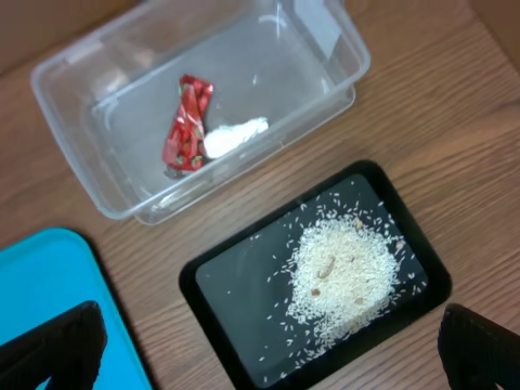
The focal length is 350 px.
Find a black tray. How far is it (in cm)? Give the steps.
Position in the image: (231, 296)
Edges: (213, 346), (416, 223)
Span in pixels = √((416 − 213)² + (346 − 223)²) = 237 px
Physical span ≈ 28.4 cm
Distance from the camera = focal length × physical span / span in pixels = 350 × 28.4 / 237 = 41.9 cm
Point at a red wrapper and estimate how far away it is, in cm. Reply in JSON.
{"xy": [182, 151], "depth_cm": 41.3}
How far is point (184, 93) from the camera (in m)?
0.431
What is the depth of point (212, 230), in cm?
44.4
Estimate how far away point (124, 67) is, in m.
0.428
